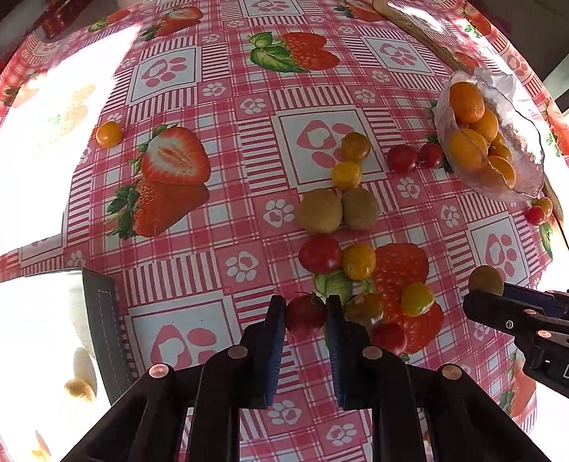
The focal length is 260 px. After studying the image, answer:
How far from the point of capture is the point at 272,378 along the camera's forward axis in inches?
2.95

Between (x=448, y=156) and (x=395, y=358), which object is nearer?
(x=395, y=358)

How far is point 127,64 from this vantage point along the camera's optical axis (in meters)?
0.204

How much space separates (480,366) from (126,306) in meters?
0.260

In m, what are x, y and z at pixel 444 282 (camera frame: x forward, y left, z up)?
(0.156, -0.113, -0.037)

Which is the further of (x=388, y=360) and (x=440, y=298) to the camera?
(x=440, y=298)

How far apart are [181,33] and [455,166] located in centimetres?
31.6

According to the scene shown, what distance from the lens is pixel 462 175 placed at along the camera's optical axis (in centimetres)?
16.5

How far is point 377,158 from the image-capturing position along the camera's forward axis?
0.181 m

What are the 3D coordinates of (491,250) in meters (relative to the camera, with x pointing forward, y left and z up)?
(0.166, -0.173, -0.015)

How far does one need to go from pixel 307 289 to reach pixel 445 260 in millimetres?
104

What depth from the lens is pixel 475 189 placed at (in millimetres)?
165

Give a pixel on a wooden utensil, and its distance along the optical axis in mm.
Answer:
(413, 30), 245 mm

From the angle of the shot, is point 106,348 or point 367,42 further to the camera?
point 367,42

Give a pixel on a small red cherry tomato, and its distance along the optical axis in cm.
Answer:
(306, 311), 11.6 cm

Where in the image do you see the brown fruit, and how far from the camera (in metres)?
(486, 279), 0.121 metres

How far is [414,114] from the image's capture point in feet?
0.653

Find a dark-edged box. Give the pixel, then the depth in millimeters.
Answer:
[102,328], 113 millimeters

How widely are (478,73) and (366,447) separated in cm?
40.2

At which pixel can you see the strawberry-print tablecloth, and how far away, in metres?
[228, 89], 0.193 metres

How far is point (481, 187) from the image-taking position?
15.4 cm

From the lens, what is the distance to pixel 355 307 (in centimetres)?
13.6
